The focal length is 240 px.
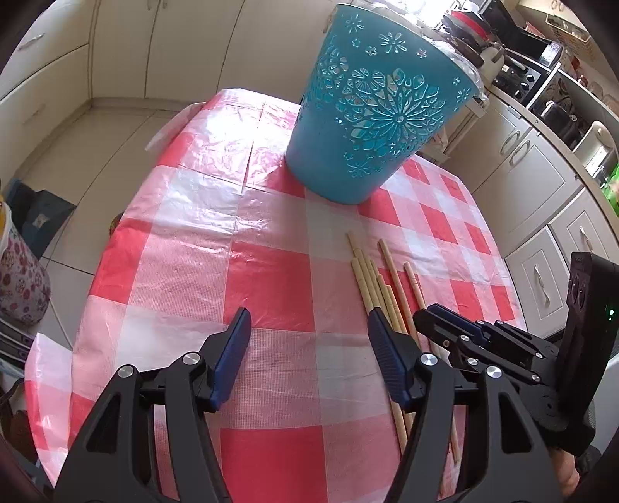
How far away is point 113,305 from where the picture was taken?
0.308 ft

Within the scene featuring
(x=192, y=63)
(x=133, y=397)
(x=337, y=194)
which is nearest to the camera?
(x=133, y=397)

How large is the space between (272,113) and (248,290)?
0.770ft

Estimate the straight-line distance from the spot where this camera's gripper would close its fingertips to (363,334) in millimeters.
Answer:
48

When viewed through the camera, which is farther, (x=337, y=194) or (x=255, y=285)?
(x=337, y=194)

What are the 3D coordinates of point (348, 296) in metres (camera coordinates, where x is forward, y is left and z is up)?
(0.163, -0.029, -0.031)

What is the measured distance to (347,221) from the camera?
0.207m

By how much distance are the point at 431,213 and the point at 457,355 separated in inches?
8.49

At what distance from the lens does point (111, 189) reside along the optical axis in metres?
0.555

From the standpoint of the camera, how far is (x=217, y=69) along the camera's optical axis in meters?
0.707

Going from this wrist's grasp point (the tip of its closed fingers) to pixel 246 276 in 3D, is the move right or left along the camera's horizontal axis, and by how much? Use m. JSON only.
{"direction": "left", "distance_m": 0.037}

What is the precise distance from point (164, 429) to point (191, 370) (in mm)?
52

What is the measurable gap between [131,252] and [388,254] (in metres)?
0.196

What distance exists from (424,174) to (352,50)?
28.9 centimetres

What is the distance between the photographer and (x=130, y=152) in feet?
2.133

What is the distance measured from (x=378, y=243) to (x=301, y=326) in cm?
11.1

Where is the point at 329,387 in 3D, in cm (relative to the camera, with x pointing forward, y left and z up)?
(12.2, -1.3, -7.8)

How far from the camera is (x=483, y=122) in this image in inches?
29.32

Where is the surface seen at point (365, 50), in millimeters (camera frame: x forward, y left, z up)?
(106, -36, 125)

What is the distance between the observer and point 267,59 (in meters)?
0.699

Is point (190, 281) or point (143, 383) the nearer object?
point (143, 383)

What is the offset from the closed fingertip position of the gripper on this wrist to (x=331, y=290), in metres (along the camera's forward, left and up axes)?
(0.030, -0.016, 0.008)

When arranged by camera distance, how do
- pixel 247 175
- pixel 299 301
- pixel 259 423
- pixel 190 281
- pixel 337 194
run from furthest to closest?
1. pixel 337 194
2. pixel 247 175
3. pixel 299 301
4. pixel 190 281
5. pixel 259 423

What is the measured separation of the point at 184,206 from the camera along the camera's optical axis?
0.147m

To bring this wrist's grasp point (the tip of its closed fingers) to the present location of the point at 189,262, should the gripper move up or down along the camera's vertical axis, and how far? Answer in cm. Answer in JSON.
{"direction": "up", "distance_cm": 2.8}

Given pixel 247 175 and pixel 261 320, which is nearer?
pixel 261 320

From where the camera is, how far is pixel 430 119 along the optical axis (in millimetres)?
134
